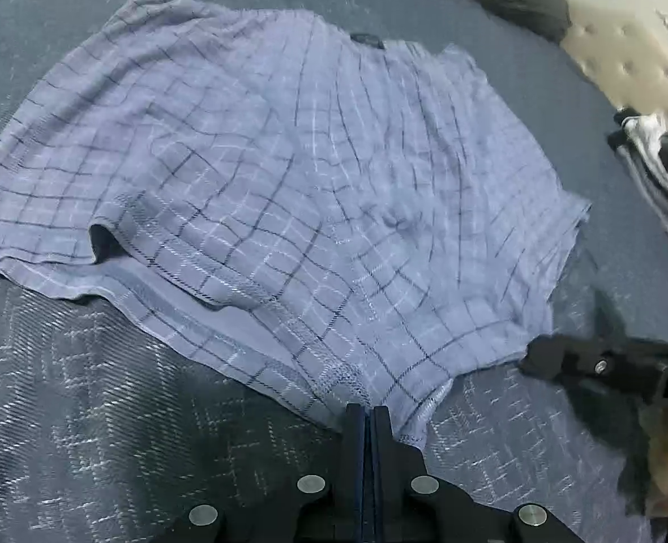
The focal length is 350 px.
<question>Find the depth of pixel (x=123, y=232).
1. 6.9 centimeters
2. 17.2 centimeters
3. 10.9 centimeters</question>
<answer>3</answer>
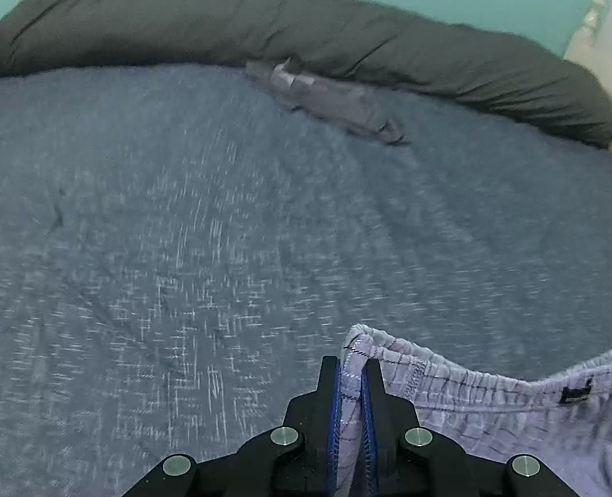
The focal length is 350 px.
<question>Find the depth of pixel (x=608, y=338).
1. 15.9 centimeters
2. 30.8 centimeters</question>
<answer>2</answer>
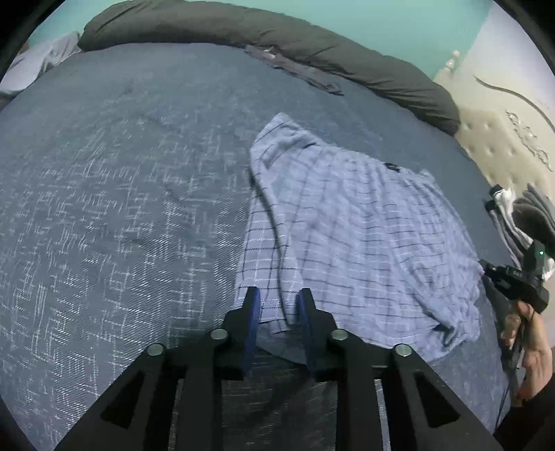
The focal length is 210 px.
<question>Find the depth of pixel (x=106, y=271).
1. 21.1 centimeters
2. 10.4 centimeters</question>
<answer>2</answer>
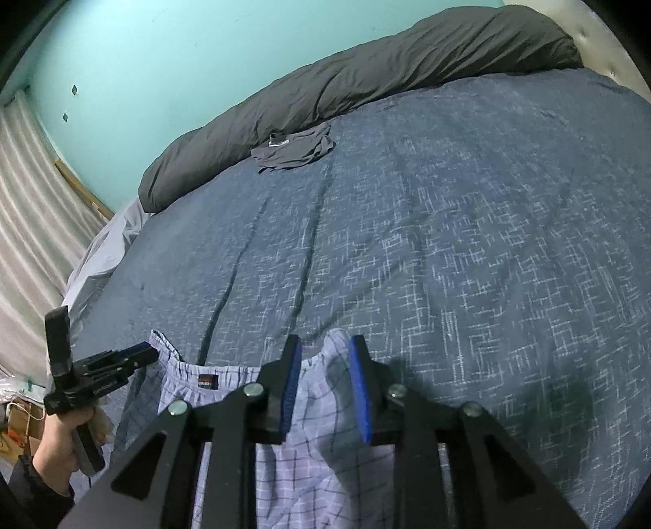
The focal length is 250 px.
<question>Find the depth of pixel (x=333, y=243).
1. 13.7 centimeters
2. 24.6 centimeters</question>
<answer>2</answer>
